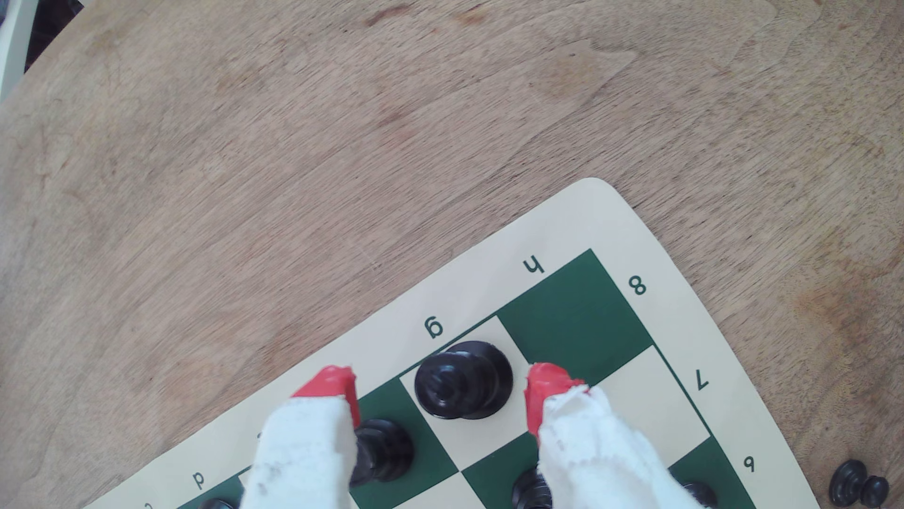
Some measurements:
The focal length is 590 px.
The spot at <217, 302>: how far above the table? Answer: The spot at <217, 302> is 0.0 cm above the table.
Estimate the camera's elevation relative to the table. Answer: The camera is 18.5 cm above the table.
